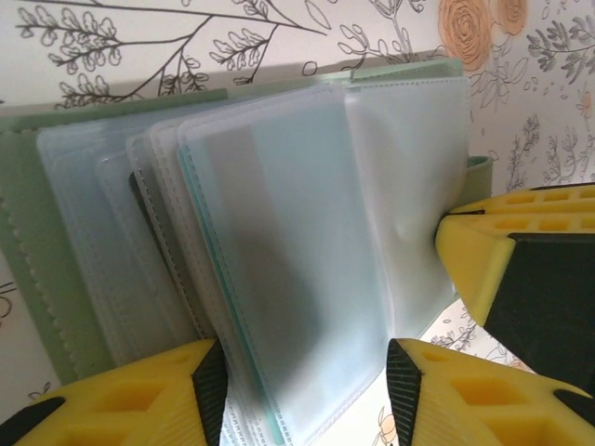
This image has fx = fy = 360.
In this photo, does the spot at pixel x=395, y=256 lie less than 10 centimetres from the point the shot was taken from? Answer: no
In this photo, does the spot at pixel x=340, y=101 lie less than 26 centimetres from the point the shot was taken from? Answer: yes
In this photo, does the spot at pixel x=324, y=414 lie less than 30 centimetres from the point the shot was taken from? Answer: yes
In this photo, does the spot at pixel x=499, y=380 lie less than 4 centimetres from the point the shot was taken from? Answer: no
